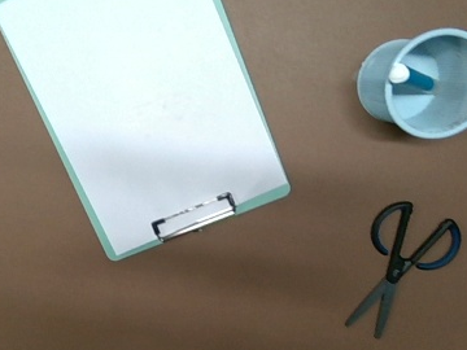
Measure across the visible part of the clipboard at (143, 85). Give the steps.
Real span ≈ 22.0 cm
Opposite edges: (45, 124), (237, 49)
Span in the image = sqrt((237 - 45)^2 + (124 - 49)^2) = 206 px
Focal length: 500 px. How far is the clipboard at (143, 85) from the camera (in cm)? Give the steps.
Depth = focal length * real span / span in the image = 500 * 22.0 / 206 = 53.4 cm
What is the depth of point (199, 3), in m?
0.50
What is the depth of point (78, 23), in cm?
51.7
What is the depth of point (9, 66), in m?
0.54
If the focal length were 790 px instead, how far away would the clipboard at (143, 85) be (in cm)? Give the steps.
Depth = focal length * real span / span in the image = 790 * 22.0 / 206 = 84.4 cm
